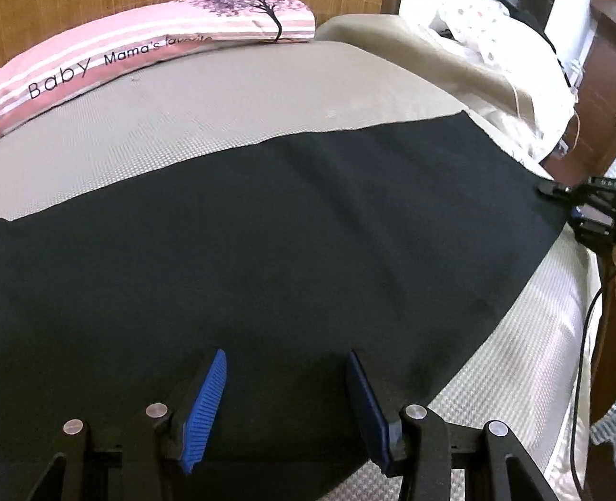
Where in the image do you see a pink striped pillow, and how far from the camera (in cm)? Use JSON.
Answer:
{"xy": [93, 69], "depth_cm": 25.6}

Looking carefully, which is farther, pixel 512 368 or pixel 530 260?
pixel 530 260

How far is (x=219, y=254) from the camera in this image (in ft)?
0.505

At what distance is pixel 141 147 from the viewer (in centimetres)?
21.0

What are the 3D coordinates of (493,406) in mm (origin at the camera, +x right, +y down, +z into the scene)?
(110, 86, 127)

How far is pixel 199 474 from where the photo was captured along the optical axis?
0.086m

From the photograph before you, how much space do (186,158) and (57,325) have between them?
15.2 cm

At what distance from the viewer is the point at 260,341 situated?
0.127m

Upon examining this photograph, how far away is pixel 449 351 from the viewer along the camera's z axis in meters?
0.138

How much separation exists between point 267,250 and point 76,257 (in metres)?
0.118

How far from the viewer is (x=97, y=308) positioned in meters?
0.122

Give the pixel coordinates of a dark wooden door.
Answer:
(606, 79)

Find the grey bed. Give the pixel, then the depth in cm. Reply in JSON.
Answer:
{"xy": [169, 113], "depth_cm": 24.7}

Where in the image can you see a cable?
(584, 335)

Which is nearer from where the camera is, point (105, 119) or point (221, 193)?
point (221, 193)

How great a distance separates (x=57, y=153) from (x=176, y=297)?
22.5 cm

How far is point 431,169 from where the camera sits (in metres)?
0.244

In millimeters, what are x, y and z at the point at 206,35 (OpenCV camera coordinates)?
(-142, -328, 332)

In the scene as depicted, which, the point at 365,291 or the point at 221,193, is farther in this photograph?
the point at 221,193

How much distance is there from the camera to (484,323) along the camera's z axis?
0.154 metres

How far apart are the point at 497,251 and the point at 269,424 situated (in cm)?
19.7

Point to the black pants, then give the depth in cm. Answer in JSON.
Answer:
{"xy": [237, 252], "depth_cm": 15.6}
